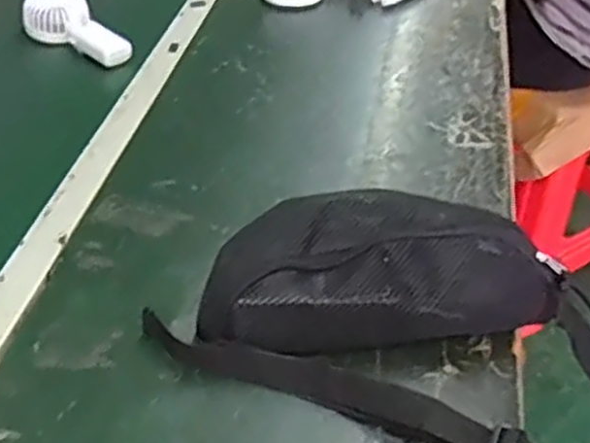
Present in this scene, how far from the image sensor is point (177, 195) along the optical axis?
2.450 feet

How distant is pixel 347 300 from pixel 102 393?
19.7cm

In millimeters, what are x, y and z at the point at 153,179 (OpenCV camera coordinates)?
(-143, -42, 765)

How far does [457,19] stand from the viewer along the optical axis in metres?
1.086

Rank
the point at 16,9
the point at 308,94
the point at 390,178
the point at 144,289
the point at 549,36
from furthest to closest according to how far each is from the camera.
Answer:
1. the point at 549,36
2. the point at 16,9
3. the point at 308,94
4. the point at 390,178
5. the point at 144,289

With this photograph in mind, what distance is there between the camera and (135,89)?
897 mm

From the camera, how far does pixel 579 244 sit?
160.7 cm

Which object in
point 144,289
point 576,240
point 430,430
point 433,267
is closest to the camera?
point 430,430

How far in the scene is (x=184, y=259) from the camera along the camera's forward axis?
67.5cm

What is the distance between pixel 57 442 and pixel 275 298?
0.190 m

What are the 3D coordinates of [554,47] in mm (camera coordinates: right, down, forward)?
(430, -285, 1379)

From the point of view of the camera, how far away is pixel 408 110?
0.907 m

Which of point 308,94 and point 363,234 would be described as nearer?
point 363,234

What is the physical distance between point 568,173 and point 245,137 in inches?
29.96

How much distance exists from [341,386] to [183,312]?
0.507 feet

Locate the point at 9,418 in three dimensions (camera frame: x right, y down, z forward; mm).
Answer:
(-209, 143, 525)

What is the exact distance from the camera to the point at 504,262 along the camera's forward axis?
587 millimetres

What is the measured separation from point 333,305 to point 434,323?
0.298 feet

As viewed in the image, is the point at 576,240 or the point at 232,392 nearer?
the point at 232,392

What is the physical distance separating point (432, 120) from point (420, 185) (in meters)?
0.125

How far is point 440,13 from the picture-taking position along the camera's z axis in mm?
1109

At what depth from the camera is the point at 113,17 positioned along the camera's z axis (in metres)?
1.371

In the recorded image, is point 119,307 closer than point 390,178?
Yes
